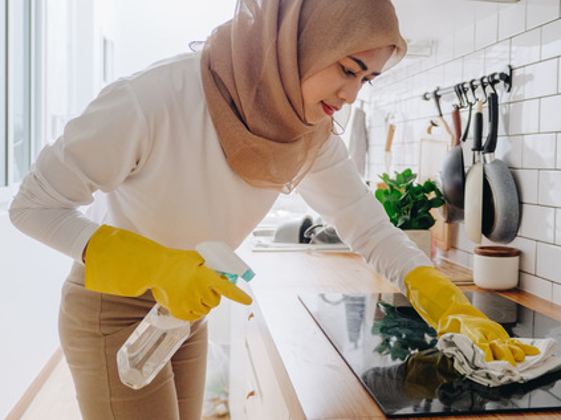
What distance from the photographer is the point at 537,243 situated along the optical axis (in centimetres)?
164

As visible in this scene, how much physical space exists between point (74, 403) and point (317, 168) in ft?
6.81

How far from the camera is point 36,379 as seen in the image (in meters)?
3.17

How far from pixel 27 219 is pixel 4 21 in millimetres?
2146

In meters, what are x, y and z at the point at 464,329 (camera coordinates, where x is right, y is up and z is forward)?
(0.29, -0.19, 1.07)

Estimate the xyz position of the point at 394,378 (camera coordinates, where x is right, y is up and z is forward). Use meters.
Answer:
(0.17, -0.25, 0.99)

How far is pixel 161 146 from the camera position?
3.76 feet

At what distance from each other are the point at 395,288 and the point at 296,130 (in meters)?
0.68

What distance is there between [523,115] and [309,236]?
1004mm

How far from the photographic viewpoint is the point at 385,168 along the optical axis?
3002mm

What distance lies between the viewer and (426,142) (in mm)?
2415

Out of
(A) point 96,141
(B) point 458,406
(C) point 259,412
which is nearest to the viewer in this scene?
(B) point 458,406

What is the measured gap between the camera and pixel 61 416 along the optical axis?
9.38ft

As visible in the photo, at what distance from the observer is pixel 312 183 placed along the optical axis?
1.44m

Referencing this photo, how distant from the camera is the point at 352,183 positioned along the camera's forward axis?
1.41 m

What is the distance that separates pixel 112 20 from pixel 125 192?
4.48 metres

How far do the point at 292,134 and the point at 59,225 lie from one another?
44 centimetres

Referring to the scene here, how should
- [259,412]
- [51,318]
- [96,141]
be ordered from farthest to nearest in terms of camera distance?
1. [51,318]
2. [259,412]
3. [96,141]

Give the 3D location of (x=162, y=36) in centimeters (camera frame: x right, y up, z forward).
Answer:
(-95, 141, 574)

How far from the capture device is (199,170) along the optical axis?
1.20 metres

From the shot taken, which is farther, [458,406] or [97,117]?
[97,117]

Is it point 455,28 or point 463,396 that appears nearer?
point 463,396

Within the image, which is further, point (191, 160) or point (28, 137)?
point (28, 137)
